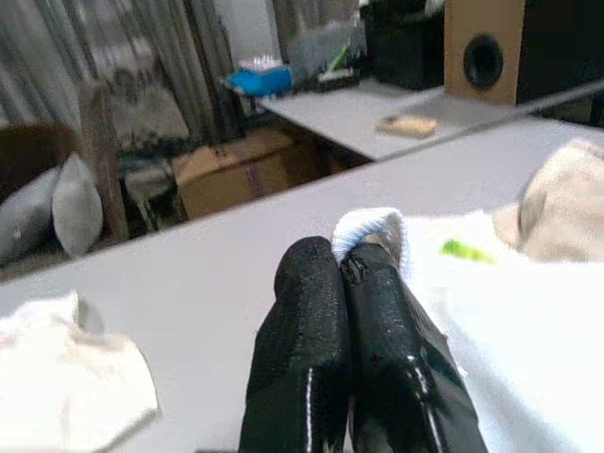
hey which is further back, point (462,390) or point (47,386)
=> Point (47,386) is more distant.
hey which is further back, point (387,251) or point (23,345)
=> Point (23,345) is more distant.
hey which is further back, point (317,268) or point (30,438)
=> Point (30,438) is more distant.
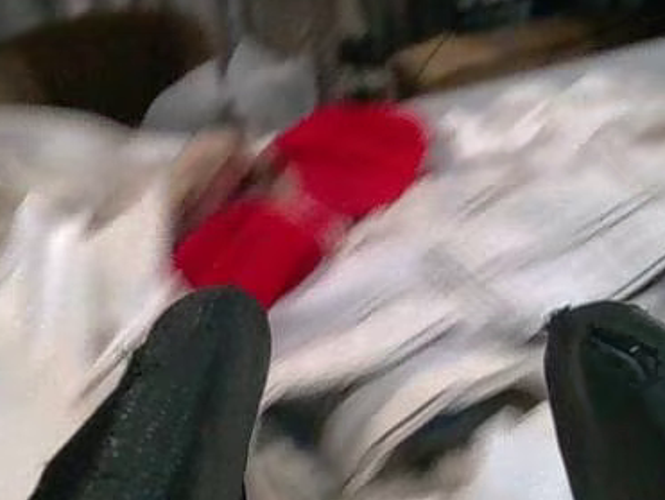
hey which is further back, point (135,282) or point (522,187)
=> Point (522,187) is more distant.
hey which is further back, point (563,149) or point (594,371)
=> Point (563,149) is more distant.
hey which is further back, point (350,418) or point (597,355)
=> Point (350,418) is more distant.
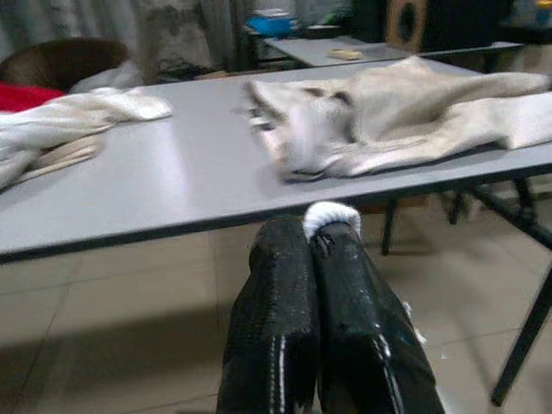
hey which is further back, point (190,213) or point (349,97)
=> Point (349,97) is more distant.
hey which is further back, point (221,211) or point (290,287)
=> Point (221,211) is more distant.
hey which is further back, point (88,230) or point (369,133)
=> Point (369,133) is more distant.
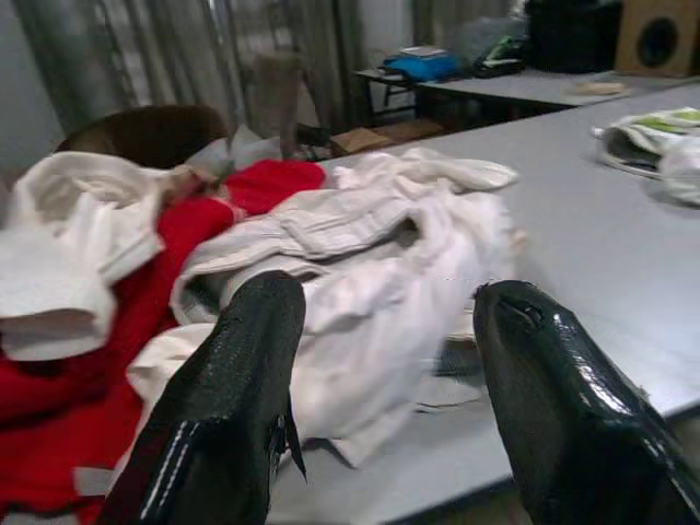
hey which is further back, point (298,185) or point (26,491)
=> Point (298,185) is more distant.
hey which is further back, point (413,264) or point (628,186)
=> Point (628,186) is more distant.
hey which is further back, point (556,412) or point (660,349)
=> Point (660,349) is more distant.
